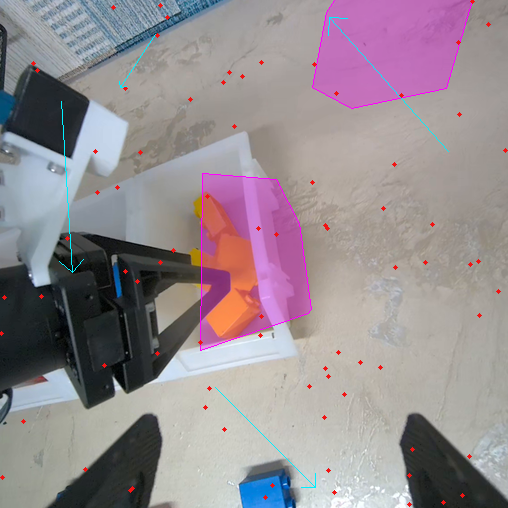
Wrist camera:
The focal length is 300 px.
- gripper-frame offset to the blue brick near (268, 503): 8mm left / 189mm down / 76mm forward
